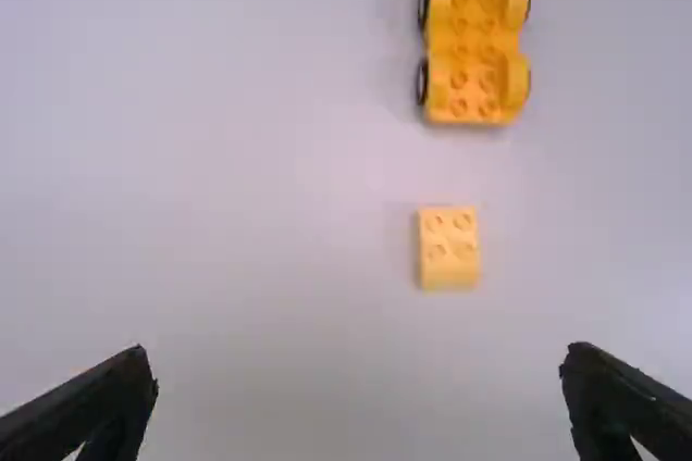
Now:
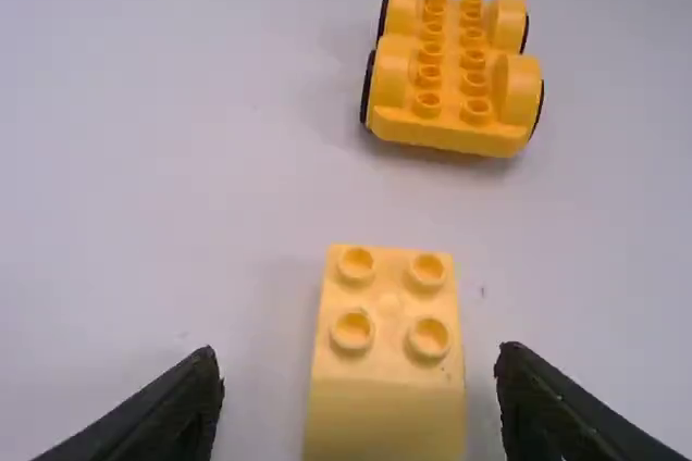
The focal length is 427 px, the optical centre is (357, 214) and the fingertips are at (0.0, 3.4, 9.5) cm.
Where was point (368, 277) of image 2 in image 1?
[440, 226]
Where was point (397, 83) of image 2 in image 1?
[443, 93]
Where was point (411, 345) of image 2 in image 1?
[459, 253]
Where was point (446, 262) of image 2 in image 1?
[471, 214]
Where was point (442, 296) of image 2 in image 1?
[470, 231]
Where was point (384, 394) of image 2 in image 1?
[452, 271]
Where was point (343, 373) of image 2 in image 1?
[435, 266]
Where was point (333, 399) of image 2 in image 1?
[433, 274]
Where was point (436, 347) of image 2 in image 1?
[470, 255]
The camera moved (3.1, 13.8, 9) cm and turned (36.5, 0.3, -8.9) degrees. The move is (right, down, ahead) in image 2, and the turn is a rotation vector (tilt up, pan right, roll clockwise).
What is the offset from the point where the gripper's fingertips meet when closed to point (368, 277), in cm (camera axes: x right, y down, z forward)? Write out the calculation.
In image 1: (440, 226)
Lens distortion: small
Corrected for the turn = (440, 226) rotated by (-36.5, -0.3, 8.9) degrees = (431, 566)
Parallax in y = 566 − 277 = 289 px
Pixels from centre = 566 − 214 = 352 px
Depth = (focal length × move down − pixels from centre × move ahead) ÷ parallax = (427 × 13.8 − 352 × 9) ÷ 289 = (5892.6 − 3168) ÷ 289 = 2724.6 ÷ 289 = 9.4 cm
Right of the camera = (x − centre x) × depth ÷ focal length = (368 − 357) × 9.4 ÷ 427 = 0.2 cm
Down from the camera = (y − centre y) × depth ÷ focal length = (277 − 214) × 9.4 ÷ 427 = 1.4 cm
From the fingertips = (right, down, depth) − fingertips = (0.2, 1.4, 9.4) − (0.0, 3.4, 9.5) = (0.2, -2.0, -0.1) cm
Would closing now pinch that exact spot? no
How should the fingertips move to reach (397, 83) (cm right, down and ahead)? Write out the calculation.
In image 1: (443, 93)
Lens distortion: small
Corrected for the turn = (443, 93) rotated by (-36.5, -0.3, 8.9) degrees = (440, 390)
Parallax in y = 390 − 83 = 307 px
Pixels from centre = 390 − 214 = 176 px
Depth = (focal length × move down − pixels from centre × move ahead) ÷ parallax = (427 × 13.8 − 176 × 9) ÷ 307 = (5892.6 − 1584) ÷ 307 = 4308.6 ÷ 307 = 14.0 cm
Right of the camera = (x − centre x) × depth ÷ focal length = (397 − 357) × 14.0 ÷ 427 = 1.3 cm
Down from the camera = (y − centre y) × depth ÷ focal length = (83 − 214) × 14.0 ÷ 427 = -4.3 cm
From the fingertips = (right, down, depth) − fingertips = (1.3, -4.3, 14.0) − (0.0, 3.4, 9.5) = (1.3, -7.7, 4.5) cm
Would closing now pinch that exact spot? no
